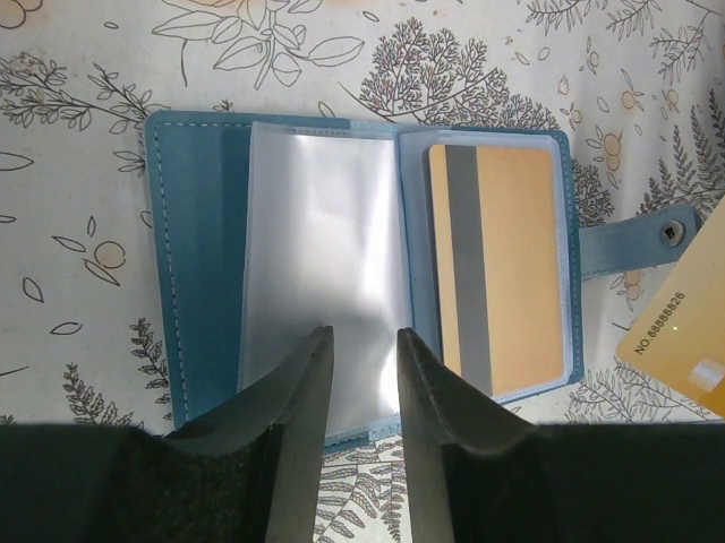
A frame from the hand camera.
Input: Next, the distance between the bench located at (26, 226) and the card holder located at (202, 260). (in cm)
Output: 4.2 centimetres
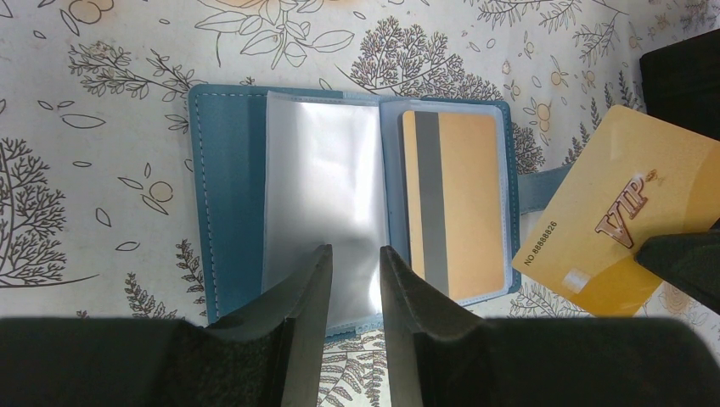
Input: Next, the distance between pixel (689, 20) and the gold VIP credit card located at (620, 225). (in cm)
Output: 24.9 centimetres
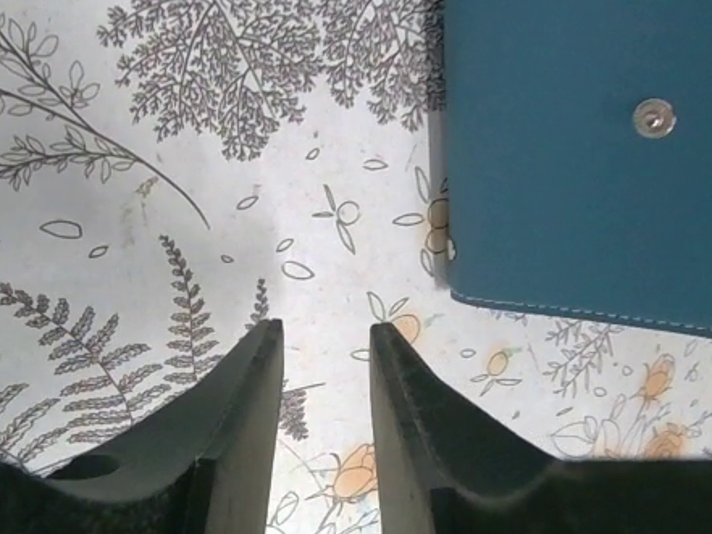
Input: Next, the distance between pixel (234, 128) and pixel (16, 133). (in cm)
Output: 4.8 centimetres
